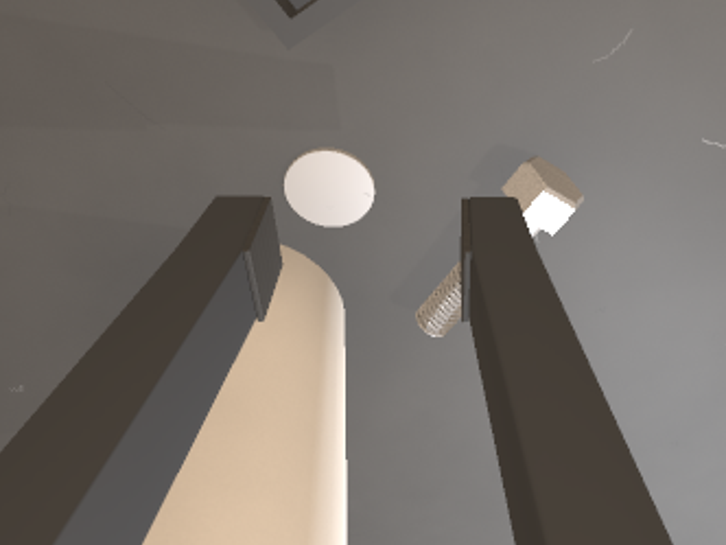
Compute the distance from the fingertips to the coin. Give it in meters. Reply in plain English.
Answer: approx 0.058m
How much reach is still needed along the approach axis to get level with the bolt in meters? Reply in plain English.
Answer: Roughly 0.035m ahead of the tips.
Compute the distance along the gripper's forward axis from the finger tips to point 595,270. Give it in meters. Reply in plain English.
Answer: 0.052m.
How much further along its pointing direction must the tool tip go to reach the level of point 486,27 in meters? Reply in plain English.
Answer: About 0.055m.
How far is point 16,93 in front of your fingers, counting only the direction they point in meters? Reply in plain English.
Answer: 0.052m forward.
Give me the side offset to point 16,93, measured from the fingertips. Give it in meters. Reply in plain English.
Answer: From here, 0.098m left.
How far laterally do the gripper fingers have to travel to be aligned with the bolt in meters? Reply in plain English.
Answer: For the bolt: 0.040m right.
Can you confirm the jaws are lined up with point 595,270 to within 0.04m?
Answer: No.
